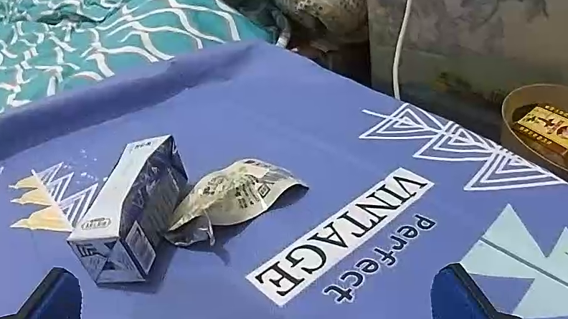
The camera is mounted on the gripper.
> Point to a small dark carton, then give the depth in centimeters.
131,224, 27.8 cm
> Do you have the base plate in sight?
Nope
